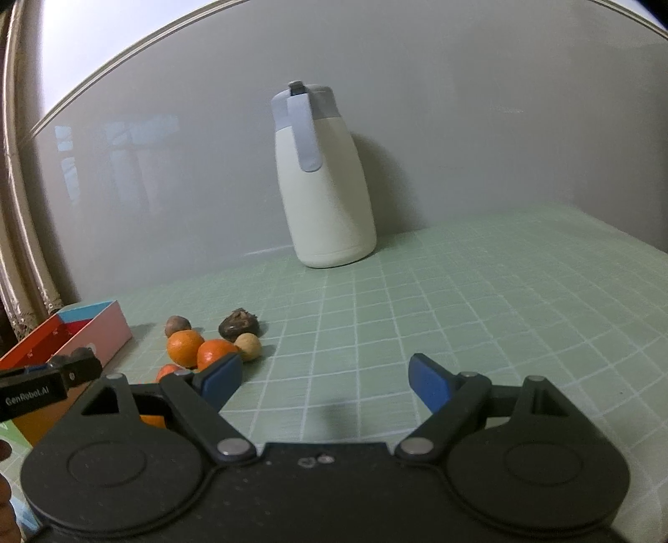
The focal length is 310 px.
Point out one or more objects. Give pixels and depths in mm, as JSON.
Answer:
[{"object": "box", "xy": [83, 334], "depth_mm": 279}, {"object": "pale nut", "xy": [248, 346], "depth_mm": 259}, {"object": "green gridded tablecloth", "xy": [480, 300], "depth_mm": 274}]

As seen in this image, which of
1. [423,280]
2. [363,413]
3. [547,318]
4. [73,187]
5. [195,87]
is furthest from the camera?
[73,187]

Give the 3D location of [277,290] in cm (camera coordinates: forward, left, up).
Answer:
(41.6, 6.8, -0.8)

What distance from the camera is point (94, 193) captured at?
56.8 centimetres

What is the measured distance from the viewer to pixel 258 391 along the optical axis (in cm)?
22.7

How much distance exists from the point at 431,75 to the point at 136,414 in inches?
23.12

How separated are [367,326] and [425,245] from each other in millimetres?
222

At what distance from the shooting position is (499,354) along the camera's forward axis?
19.9 cm

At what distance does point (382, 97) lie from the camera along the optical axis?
456mm

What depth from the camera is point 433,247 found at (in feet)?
1.434

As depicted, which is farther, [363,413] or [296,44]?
[296,44]

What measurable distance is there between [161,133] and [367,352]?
0.578 m

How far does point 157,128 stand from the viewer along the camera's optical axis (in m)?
0.505

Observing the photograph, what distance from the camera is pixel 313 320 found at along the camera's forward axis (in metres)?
0.318

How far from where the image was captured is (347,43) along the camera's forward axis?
0.422 m

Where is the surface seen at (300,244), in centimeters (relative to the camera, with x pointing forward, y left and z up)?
(45.3, 3.9, 6.0)

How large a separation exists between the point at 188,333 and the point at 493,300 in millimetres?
294

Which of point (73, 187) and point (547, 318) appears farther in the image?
point (73, 187)
